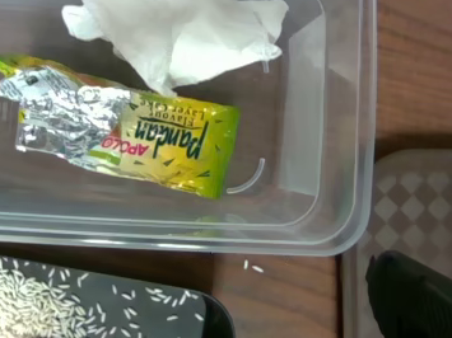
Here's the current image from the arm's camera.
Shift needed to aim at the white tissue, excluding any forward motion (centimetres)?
0.7 to the right, 2.4 up
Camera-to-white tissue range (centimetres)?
20.8
